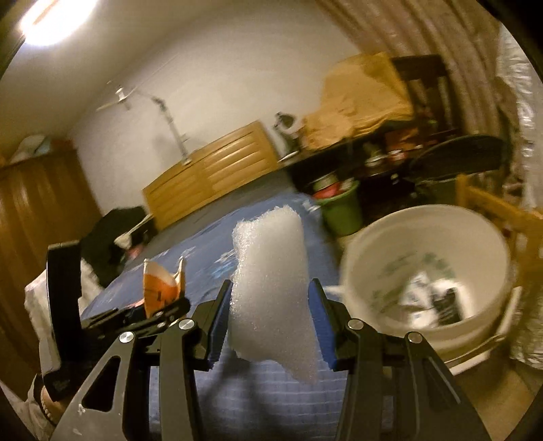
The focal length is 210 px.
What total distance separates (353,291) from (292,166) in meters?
1.26

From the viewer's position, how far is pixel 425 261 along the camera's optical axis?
1.122 feet

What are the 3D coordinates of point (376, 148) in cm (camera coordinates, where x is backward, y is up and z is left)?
(-122.4, 56.7, -72.5)

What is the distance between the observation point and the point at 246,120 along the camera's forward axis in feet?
5.96

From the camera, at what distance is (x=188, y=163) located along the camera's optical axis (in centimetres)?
192.6

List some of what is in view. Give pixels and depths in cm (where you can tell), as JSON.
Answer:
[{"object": "bag", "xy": [159, 289]}, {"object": "white bucket", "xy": [372, 257], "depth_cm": 33.9}, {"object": "green bucket", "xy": [340, 210], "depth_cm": 129.3}]

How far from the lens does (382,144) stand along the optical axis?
119.9 centimetres

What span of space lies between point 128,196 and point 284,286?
2.62 meters

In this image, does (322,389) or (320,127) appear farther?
(320,127)

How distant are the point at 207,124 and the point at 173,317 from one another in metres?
2.09

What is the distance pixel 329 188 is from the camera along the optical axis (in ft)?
4.27

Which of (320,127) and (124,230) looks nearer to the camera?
(320,127)

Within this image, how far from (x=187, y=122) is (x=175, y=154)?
36.2 centimetres

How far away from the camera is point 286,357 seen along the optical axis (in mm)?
111

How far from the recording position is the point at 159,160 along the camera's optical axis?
1935 mm

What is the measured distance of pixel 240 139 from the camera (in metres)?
1.85

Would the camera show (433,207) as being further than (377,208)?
No

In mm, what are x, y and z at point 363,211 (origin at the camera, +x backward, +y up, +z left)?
(-1266, 129, -605)
